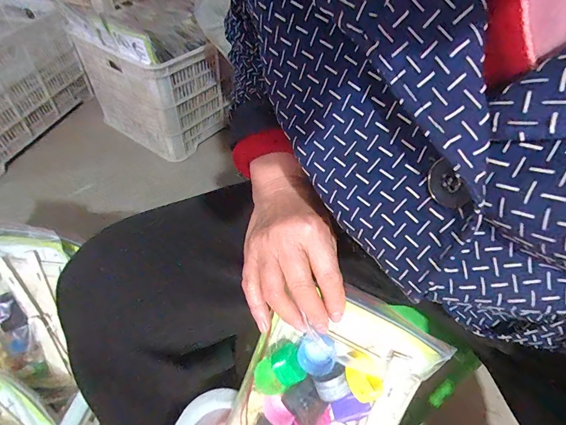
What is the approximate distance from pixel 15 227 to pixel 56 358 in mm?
183

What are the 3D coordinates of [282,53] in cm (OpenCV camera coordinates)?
(0.0, -10.0, 20.6)

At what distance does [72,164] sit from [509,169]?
1.208m

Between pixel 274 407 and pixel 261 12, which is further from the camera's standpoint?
pixel 274 407

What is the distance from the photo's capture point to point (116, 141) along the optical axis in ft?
3.610

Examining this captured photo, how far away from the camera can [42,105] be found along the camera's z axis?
108.3 cm

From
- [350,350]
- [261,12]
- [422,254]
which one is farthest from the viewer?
[350,350]

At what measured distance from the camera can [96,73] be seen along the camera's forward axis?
1011 mm

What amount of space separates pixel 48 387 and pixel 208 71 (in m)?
0.858

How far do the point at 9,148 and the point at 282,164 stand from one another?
1.056 meters

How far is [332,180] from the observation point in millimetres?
202

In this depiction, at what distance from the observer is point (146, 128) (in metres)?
1.037

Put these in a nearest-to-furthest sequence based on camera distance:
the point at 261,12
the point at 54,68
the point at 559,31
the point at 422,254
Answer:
the point at 559,31 < the point at 422,254 < the point at 261,12 < the point at 54,68

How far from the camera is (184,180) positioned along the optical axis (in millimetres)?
1095

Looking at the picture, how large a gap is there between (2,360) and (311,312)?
462 mm

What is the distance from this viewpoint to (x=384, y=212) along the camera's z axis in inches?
7.46

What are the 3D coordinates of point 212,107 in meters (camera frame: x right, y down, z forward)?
(-0.230, -0.342, 1.069)

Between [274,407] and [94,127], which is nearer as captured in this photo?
[274,407]

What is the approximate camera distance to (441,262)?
0.564 ft

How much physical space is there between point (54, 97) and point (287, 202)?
1230mm

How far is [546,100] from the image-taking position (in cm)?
13.3

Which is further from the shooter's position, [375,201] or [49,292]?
[49,292]

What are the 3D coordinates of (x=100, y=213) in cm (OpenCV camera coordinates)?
(-50.8, 0.2, 91.1)
